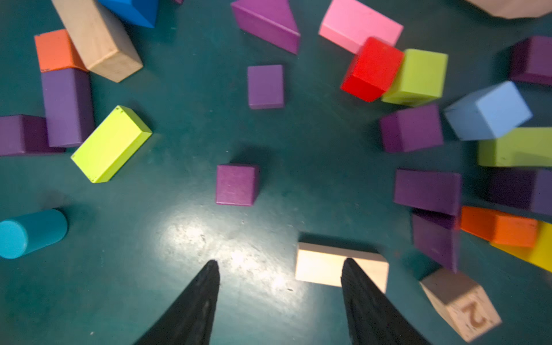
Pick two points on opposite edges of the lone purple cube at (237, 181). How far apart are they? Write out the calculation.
Physical span ≈ 3.0 cm
Opposite edges: (236, 205), (238, 164)
Span in the image = sqrt((238 - 236)^2 + (205 - 164)^2) = 41 px
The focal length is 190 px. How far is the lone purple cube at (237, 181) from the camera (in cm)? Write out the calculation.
Depth = focal length * physical span / span in the image = 190 * 3.0 / 41 = 13.9 cm
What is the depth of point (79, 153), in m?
0.166
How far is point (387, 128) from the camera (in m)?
0.163
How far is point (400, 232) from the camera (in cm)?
17.6
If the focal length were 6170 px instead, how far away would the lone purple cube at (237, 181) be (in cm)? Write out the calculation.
Depth = focal length * physical span / span in the image = 6170 * 3.0 / 41 = 451.5 cm
